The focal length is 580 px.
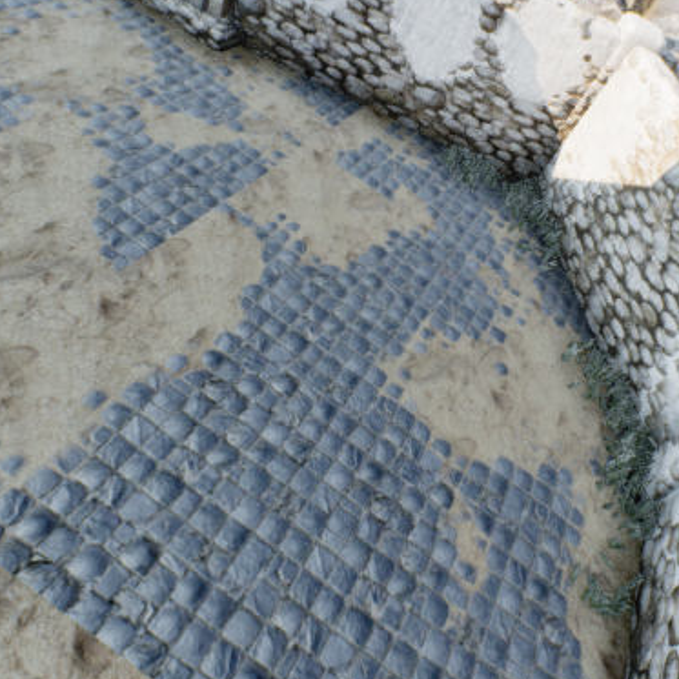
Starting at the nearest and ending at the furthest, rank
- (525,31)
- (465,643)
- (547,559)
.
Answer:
(465,643), (547,559), (525,31)

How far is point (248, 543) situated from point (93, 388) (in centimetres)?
198

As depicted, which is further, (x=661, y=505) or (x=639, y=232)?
(x=639, y=232)

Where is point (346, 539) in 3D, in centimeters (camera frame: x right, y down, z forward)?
(11, 179, 566)

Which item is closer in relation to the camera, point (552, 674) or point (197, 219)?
point (552, 674)

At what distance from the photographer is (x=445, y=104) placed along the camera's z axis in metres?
9.47

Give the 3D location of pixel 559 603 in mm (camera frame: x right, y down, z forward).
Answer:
(2220, 2576, 5909)

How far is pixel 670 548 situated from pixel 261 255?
18.4 feet

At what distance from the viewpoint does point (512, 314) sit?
318 inches

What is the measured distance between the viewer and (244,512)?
218 inches

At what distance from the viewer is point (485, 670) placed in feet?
17.6

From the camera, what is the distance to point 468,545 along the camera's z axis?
5.97m

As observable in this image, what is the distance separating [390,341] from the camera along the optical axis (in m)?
7.11

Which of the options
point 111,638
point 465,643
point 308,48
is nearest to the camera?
point 111,638

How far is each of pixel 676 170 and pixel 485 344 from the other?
3.47 metres

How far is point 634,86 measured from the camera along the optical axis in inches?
306

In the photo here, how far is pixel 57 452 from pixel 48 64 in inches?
217

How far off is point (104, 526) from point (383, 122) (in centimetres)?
749

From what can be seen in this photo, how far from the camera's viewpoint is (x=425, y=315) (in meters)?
7.53

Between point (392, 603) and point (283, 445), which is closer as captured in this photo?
point (392, 603)

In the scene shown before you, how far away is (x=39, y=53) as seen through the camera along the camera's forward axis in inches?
316

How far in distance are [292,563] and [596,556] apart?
3316 mm

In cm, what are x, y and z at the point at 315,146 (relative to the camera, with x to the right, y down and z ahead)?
(-33, -301, 881)
